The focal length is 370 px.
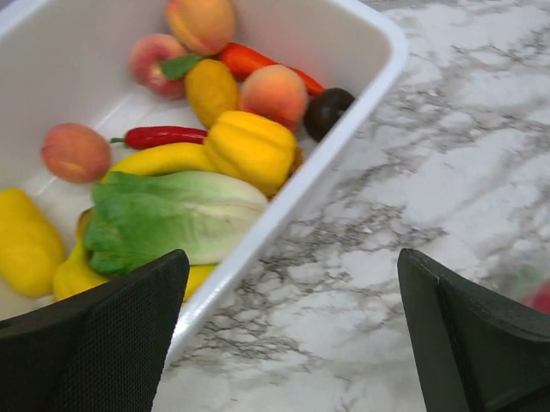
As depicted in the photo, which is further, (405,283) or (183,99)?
(183,99)

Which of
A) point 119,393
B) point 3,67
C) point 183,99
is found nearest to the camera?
point 119,393

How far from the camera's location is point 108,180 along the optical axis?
0.391 metres

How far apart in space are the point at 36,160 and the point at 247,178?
0.248 meters

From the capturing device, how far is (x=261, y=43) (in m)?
0.453

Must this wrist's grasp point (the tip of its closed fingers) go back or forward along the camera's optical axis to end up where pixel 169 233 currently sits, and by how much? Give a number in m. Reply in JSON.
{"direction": "forward", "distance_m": 0.184}

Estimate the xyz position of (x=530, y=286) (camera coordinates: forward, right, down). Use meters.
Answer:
(0.293, 0.216, 0.068)

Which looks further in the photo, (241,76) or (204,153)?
(241,76)

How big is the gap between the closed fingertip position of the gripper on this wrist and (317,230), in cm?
27.2

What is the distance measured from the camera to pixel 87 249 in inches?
14.77

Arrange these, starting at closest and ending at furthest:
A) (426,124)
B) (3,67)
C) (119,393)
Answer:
(119,393)
(3,67)
(426,124)

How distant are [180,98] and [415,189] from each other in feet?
1.027

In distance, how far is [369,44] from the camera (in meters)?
0.341

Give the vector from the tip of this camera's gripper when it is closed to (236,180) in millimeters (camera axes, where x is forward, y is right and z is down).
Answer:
(219, -44, -45)

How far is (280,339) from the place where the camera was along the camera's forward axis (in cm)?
38.3

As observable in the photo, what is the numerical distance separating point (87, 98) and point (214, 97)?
0.500 ft

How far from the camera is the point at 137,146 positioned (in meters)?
0.444

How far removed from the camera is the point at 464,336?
8.4 cm

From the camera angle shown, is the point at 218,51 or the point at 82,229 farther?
the point at 218,51

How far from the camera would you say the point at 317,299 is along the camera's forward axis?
393 mm

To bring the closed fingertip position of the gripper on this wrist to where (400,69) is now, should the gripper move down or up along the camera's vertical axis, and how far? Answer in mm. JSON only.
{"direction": "up", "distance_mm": 136}

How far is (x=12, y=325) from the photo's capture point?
0.264ft

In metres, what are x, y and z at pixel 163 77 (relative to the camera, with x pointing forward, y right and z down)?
(0.432, -0.124, -0.144)

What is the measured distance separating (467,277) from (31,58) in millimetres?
491

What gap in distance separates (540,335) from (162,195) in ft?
1.080

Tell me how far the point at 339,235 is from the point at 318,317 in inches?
3.60

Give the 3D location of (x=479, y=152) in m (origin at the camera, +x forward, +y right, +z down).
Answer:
(0.431, 0.250, -0.066)
